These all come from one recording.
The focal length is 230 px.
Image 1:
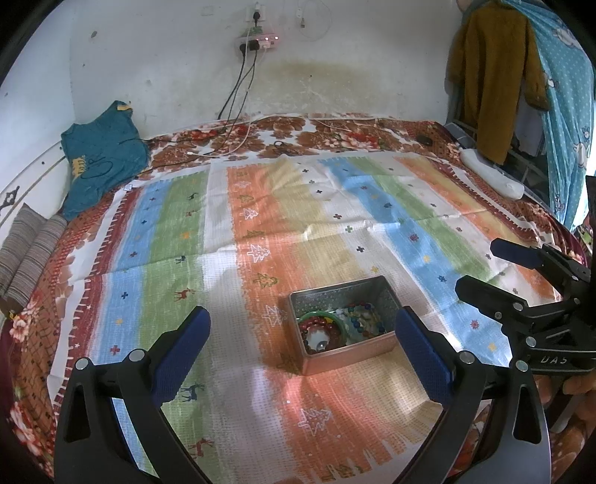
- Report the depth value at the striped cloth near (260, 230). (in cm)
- 46.8 centimeters
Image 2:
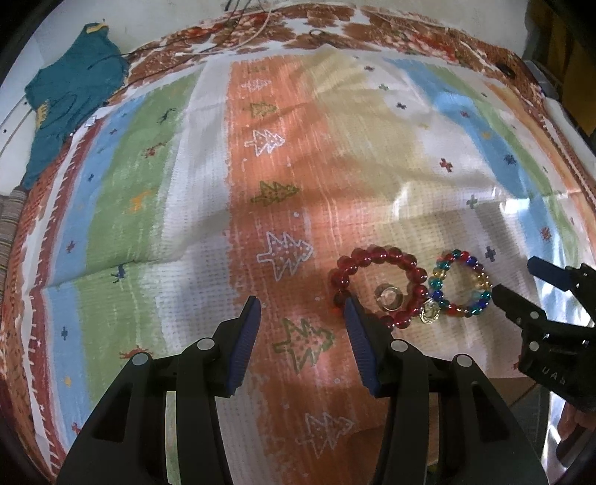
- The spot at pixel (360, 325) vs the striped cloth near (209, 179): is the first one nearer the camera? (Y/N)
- Y
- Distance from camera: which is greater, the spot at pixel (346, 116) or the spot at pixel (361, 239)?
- The spot at pixel (346, 116)
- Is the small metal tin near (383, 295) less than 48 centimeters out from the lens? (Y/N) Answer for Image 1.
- Y
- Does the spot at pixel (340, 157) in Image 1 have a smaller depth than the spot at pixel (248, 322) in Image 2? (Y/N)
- N
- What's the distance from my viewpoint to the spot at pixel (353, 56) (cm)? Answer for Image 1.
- 80.2 centimeters
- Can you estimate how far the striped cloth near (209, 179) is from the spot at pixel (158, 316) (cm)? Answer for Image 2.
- 13.3 centimeters
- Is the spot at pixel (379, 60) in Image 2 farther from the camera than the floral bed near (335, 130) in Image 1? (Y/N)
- N
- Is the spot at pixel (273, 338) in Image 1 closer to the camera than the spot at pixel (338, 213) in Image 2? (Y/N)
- N
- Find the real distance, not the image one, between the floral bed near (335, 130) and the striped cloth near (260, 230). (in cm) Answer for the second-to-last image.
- 70.3 centimeters
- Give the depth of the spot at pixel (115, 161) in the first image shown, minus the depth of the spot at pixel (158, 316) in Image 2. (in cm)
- 46.1 centimeters
